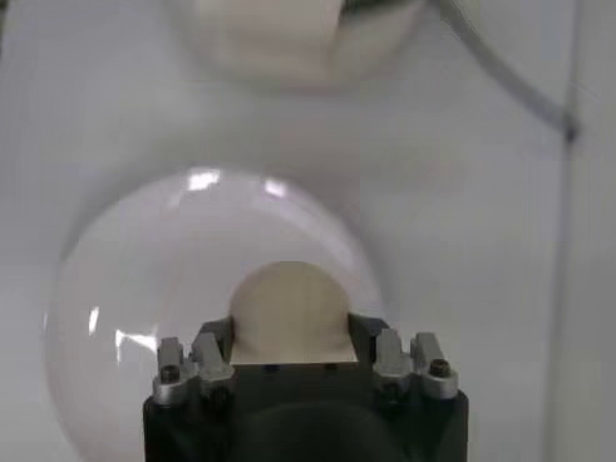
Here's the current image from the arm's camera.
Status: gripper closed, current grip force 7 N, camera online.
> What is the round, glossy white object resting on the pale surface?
A plate
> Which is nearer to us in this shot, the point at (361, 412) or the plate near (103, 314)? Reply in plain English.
In the comparison between the point at (361, 412) and the plate near (103, 314), the closer to the camera is the point at (361, 412).
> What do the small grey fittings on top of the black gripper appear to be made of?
Metal
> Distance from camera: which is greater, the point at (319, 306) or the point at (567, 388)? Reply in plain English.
Seen from the camera, of the point at (319, 306) and the point at (567, 388) the further one is the point at (567, 388).
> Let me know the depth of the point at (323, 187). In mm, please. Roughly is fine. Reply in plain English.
From where the picture was taken, the point at (323, 187) is about 421 millimeters away.
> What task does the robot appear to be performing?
Moving a pale, rounded item at a plate
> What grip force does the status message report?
7 N
